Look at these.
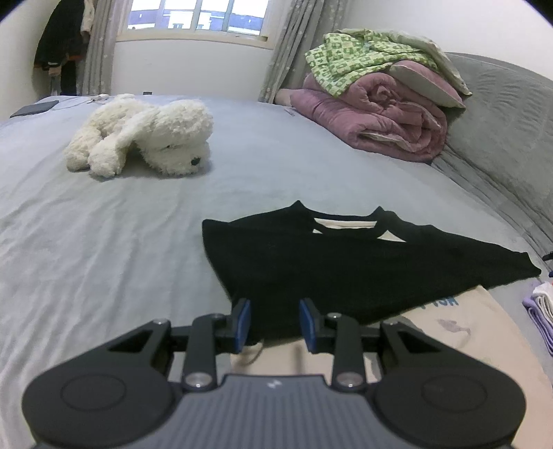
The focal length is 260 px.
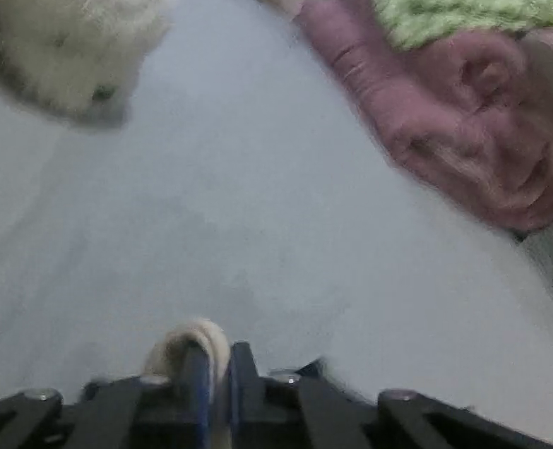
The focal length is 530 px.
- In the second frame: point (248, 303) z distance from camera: 12.4 in
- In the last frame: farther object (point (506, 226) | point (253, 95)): Point (506, 226)
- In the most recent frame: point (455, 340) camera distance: 19.3 in
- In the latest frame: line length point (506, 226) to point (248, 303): 34.7 in
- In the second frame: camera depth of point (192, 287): 11.5 in
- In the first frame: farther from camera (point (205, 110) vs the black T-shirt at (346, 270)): Point (205, 110)
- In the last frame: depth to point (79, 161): 11.9 in
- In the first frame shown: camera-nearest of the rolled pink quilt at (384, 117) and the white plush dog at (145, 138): The white plush dog
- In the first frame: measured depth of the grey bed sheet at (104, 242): 9.0 in
